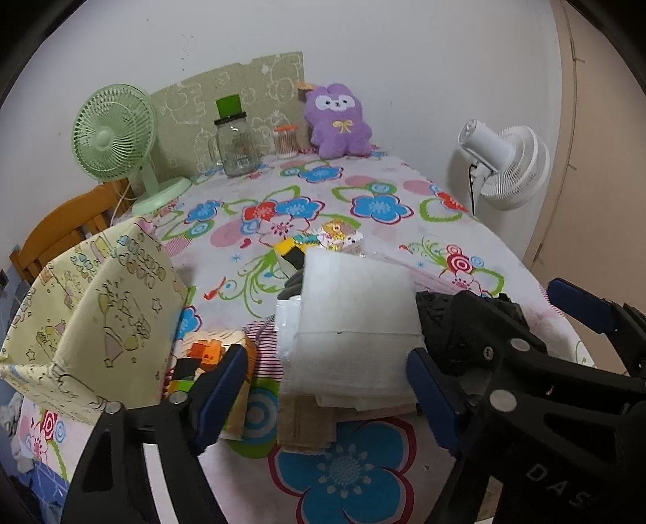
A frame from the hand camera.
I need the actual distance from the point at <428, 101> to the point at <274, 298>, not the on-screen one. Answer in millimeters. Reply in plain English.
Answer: Estimated: 724 millimeters.
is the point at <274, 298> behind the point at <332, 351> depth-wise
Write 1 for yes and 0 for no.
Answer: 1
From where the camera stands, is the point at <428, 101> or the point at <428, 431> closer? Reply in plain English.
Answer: Going with the point at <428, 431>.
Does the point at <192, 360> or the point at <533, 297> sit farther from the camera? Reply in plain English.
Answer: The point at <533, 297> lies farther out.
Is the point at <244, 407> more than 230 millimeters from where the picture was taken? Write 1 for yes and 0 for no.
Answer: 0
